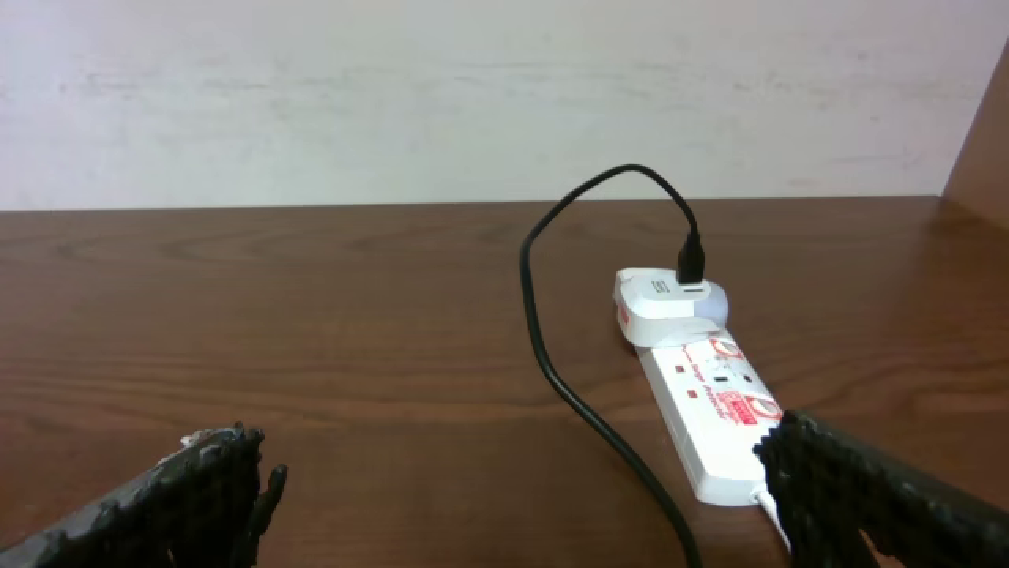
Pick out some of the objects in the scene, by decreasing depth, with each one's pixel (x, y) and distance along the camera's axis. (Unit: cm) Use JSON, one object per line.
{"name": "black USB cable", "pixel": [691, 257], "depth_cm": 34.3}
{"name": "white plug adapter", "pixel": [714, 406], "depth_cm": 29.3}
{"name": "white power strip", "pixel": [714, 407], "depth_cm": 29.2}

